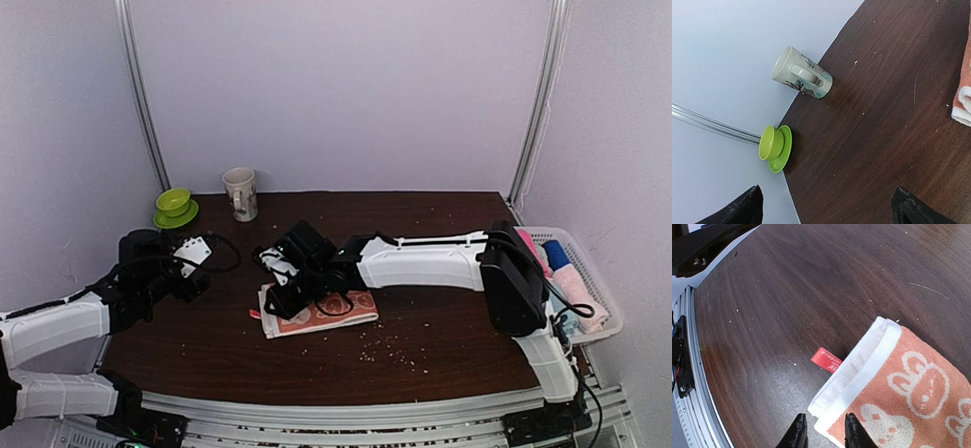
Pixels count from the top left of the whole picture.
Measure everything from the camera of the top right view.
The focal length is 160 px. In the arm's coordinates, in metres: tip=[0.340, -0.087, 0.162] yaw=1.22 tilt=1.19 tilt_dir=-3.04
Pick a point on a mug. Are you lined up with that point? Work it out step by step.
Mug: pixel (802, 75)
Where the gripper would land if it went straight down: (906, 195)
Offset right in the picture ~ -0.105 m
Offset up in the picture ~ 0.220 m
Picture right, in the arm's axes = (cos(yaw), sin(yaw)) = (cos(1.22), sin(1.22)) = (0.344, 0.939)
Picture up, in the arm's axes = (-sin(yaw), cos(yaw)) = (-0.939, 0.344)
Move = offset right * picture right + offset up * picture up = -0.105 * (0.344, 0.939) + 0.220 * (-0.939, 0.344) = (-0.243, -0.023) m
Goal = tip + move = (0.340, -0.087) + (-0.243, -0.023) = (0.097, -0.110) m
Distance to move = sqrt((-0.243)**2 + (-0.023)**2) = 0.244 m
Lined up (within 0.02 m)? 0.244 >= 0.02, so no
